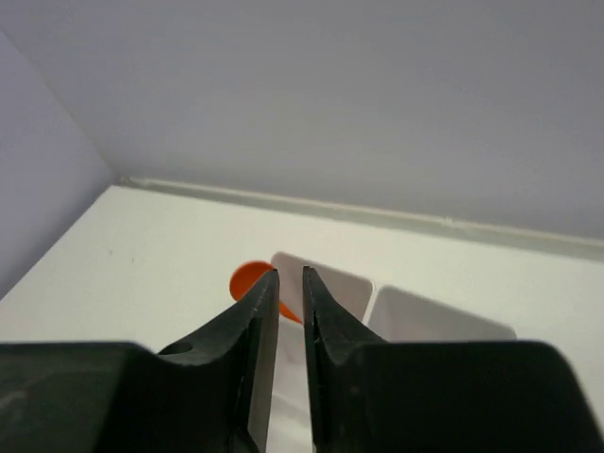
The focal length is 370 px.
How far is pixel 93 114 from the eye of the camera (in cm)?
61.2

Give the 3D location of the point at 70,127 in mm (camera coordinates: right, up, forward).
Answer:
(-408, 177, 645)

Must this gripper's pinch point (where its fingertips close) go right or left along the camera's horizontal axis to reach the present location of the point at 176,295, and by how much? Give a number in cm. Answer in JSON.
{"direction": "left", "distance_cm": 16.2}

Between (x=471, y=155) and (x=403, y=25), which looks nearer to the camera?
(x=403, y=25)

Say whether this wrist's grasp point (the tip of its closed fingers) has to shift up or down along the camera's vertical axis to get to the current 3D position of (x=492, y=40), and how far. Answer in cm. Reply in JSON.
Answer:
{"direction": "up", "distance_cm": 17.4}

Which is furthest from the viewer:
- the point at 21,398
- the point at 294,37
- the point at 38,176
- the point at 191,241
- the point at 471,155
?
the point at 38,176

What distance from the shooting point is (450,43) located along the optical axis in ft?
1.04

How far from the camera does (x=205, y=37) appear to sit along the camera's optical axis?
0.41 metres

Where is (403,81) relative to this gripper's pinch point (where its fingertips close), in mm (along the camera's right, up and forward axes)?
(102, 163, 212)

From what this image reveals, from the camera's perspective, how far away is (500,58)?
1.020ft

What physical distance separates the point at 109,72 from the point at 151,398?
1.946ft

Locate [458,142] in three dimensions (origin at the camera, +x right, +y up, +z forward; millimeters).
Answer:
(162, 92, 390)

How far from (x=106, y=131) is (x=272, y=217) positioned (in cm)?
34.6

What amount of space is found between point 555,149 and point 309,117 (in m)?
0.26

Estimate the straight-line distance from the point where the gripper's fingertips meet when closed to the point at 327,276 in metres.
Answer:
0.15

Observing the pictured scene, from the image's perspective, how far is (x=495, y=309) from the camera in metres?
0.38

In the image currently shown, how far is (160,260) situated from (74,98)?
1.019 feet

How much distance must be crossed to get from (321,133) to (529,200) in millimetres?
248

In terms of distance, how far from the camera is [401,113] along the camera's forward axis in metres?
0.39

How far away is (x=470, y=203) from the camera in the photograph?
1.466ft

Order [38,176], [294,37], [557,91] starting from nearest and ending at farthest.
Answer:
1. [557,91]
2. [294,37]
3. [38,176]

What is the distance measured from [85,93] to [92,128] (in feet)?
0.28

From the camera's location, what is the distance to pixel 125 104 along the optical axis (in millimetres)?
558

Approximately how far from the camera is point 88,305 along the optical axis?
509 millimetres

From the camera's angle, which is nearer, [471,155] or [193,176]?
[471,155]

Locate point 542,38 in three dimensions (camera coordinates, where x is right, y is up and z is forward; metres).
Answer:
(0.186, 0.149, 0.288)
